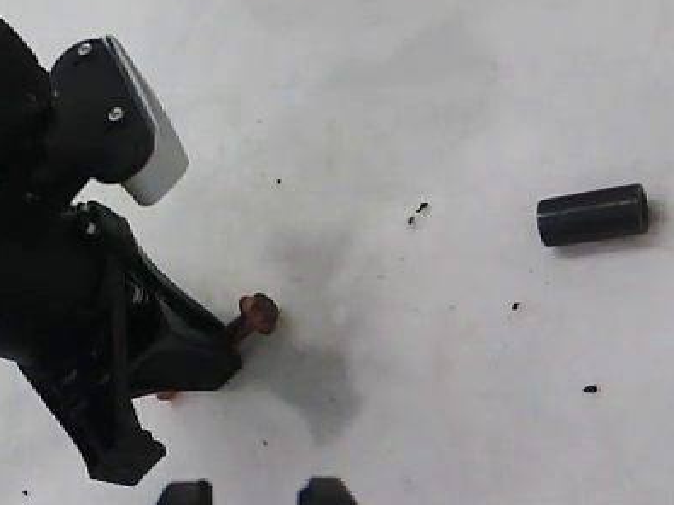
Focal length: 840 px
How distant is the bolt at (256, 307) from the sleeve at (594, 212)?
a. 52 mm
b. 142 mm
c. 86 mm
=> b
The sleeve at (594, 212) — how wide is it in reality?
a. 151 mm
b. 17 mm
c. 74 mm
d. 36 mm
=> b
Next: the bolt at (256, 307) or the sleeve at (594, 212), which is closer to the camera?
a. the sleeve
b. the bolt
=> a
